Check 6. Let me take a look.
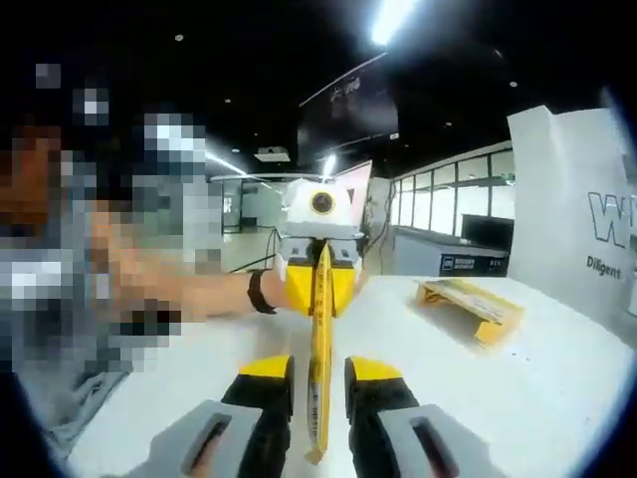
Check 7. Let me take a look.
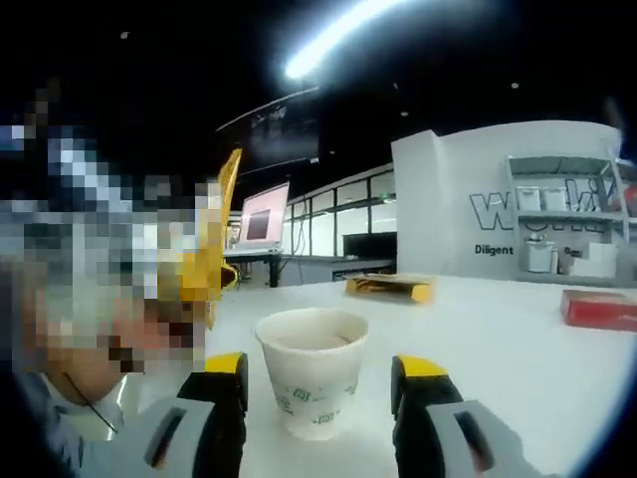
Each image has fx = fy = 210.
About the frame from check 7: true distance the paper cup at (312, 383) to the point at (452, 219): 2.809m.
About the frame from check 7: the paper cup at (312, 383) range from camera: 0.095m.
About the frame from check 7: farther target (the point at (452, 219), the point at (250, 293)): The point at (452, 219).
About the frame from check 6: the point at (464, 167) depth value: 3.243m.
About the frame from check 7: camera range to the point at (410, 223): 2.649m.
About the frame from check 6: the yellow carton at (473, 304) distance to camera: 0.315m.
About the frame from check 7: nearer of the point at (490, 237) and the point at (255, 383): The point at (255, 383).
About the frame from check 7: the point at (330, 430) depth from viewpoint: 0.111m.
